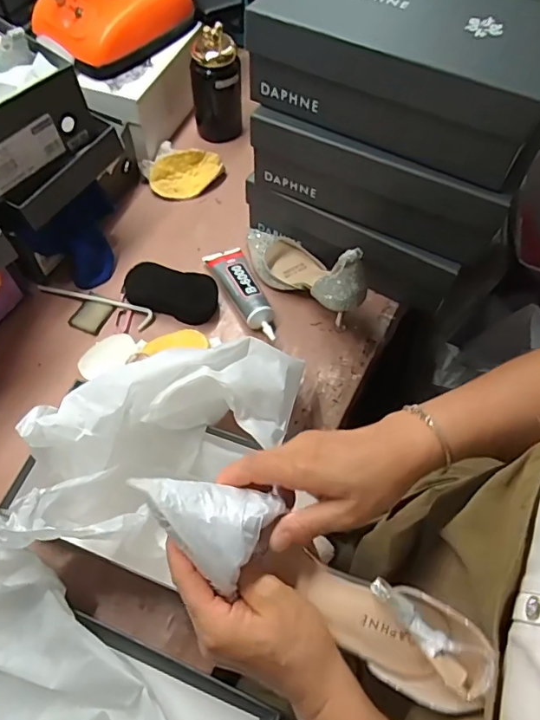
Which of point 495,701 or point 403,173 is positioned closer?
point 495,701

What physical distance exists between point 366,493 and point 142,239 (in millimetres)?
543

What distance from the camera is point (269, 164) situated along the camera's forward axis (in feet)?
2.088

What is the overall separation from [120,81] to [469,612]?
0.796 m

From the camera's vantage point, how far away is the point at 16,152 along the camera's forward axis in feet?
1.848

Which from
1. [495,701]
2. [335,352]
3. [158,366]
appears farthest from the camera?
[335,352]

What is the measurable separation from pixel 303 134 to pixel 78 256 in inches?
12.97

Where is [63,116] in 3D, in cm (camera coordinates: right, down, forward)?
(-23.7, -27.7, 57.9)

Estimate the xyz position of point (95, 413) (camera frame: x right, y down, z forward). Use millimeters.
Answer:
(-159, 49, 448)

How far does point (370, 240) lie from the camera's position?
64.1 centimetres

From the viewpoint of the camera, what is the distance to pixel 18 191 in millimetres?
585

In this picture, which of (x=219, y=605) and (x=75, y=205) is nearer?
(x=219, y=605)

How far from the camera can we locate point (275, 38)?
525mm

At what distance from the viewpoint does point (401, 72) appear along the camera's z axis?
486mm

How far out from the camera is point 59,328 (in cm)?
67.1

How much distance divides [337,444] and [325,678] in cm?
14.7

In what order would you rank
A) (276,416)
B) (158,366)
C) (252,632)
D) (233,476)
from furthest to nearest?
(276,416), (158,366), (233,476), (252,632)

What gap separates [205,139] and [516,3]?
48.0cm

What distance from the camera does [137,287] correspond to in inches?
26.53

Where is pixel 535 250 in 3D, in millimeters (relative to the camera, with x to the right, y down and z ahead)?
(509, -208, 1021)

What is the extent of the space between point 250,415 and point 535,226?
2.527 feet

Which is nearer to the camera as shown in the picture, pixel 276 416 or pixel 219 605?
pixel 219 605

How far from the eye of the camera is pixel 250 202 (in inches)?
27.64
